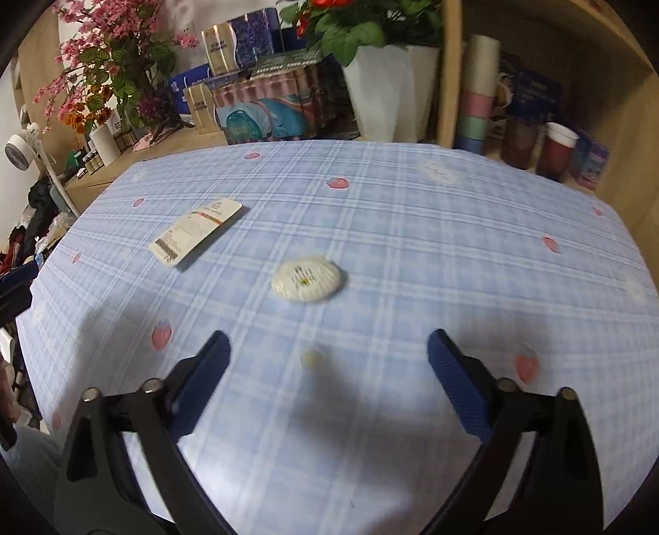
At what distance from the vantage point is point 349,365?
15.9cm

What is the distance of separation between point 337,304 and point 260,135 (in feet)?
1.284

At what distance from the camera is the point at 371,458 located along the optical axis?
0.384ft

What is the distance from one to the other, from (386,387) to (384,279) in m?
0.087

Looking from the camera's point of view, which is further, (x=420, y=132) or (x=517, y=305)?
(x=420, y=132)

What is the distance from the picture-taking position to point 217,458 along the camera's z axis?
0.118m

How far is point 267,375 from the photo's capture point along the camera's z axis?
0.518ft

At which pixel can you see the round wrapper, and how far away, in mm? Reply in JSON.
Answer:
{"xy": [307, 279], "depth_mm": 193}

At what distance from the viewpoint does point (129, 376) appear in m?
0.154

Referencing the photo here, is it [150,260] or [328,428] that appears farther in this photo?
[150,260]

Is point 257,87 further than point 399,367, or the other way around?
point 257,87

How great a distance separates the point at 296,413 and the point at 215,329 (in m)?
0.094

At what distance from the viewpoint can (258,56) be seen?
1.503 ft

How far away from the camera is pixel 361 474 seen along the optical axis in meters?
0.110

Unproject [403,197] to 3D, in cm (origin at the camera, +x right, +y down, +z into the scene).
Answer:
(8.3, -7.4, 27.0)

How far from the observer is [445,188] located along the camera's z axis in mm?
278

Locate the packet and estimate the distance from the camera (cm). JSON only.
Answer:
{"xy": [195, 230], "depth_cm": 24.7}

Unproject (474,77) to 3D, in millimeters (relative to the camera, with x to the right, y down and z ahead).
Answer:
(223, -288, 263)

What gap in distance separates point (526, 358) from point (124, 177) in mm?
812
